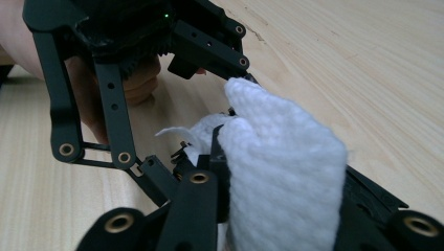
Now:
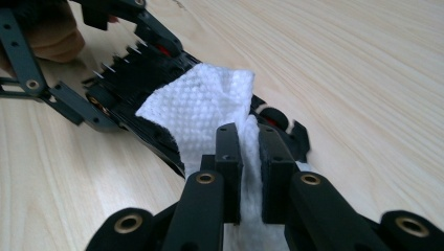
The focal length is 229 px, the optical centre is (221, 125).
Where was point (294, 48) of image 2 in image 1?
[405, 111]
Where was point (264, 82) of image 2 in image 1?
[372, 152]
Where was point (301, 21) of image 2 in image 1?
[406, 74]
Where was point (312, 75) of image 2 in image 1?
[437, 153]
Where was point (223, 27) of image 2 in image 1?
[311, 71]
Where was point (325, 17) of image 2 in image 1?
[438, 72]
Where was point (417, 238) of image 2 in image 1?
on the gripper
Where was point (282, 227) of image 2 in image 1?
out of view
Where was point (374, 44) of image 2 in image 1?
out of view
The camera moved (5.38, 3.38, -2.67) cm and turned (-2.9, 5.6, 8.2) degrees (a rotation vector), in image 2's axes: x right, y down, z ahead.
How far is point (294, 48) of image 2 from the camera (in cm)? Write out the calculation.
Match in image 1: (405, 111)
Lens distortion: small
Without the rotation = (405, 111) rotated by (2.9, -5.6, -8.2) degrees = (368, 78)
Disparity in x = 368 - 294 = 74 px
Pixels from centre = 368 - 221 = 147 px
Depth = (focal length · move right - pixels from centre · move ahead) / disparity = (229 · 5.38 - 147 · (-2.67)) / 74 = (1232.02 - (-392.49)) / 74 = 1624.51 / 74 = 22.0 cm
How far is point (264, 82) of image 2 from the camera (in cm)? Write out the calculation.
Match in image 1: (372, 152)
Lens distortion: small
Without the rotation = (372, 152) rotated by (2.9, -5.6, -8.2) degrees = (343, 120)
Disparity in x = 343 - 264 = 79 px
Pixels from centre = 343 - 221 = 122 px
Depth = (focal length · move right - pixels from centre · move ahead) / disparity = (229 · 5.38 - 122 · (-2.67)) / 79 = (1232.02 - (-325.74)) / 79 = 1557.76 / 79 = 19.7 cm
